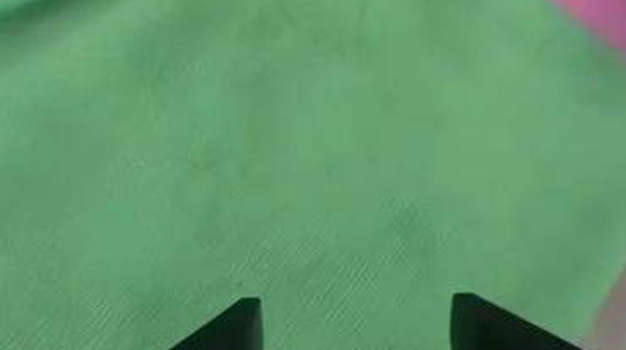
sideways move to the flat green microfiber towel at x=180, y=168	Left: 44 millimeters
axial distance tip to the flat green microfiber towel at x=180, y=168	54 millimeters
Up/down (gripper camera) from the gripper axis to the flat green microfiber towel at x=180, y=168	Up
